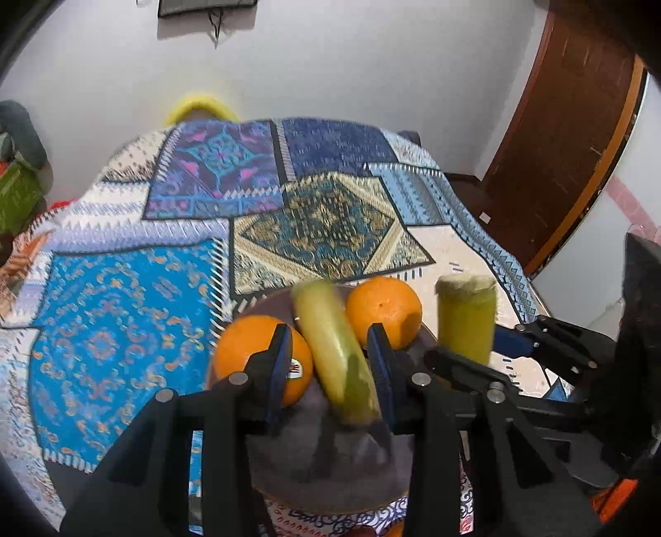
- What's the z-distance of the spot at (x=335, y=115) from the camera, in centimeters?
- Approximately 113 centimeters.
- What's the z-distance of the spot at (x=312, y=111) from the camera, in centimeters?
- Approximately 107 centimeters.
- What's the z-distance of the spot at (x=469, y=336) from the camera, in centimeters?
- Approximately 12 centimeters.
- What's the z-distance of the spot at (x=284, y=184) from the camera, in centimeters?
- Approximately 35 centimeters.
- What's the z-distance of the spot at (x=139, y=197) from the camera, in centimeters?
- Approximately 26 centimeters.
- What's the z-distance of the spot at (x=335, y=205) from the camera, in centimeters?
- Approximately 33 centimeters.
